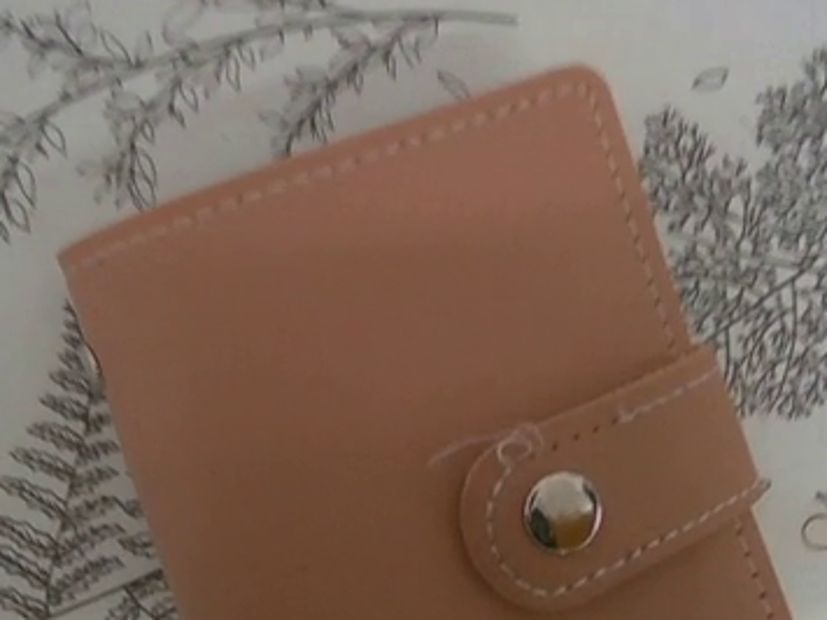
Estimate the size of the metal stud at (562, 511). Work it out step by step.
Physical size ≈ 1.0 cm
Edge pixels: (535, 484), (590, 539)
Apparent size = √((590 - 535)² + (539 - 484)²) = 78 px
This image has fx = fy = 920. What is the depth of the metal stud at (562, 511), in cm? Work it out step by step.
Depth = focal length × physical size / apparent size = 920 × 1.0 / 78 = 11.8 cm
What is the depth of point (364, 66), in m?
0.140
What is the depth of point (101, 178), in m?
0.137
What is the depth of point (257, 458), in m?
0.117
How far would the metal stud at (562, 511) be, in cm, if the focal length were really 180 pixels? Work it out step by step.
Depth = focal length × physical size / apparent size = 180 × 1.0 / 78 = 2.3 cm
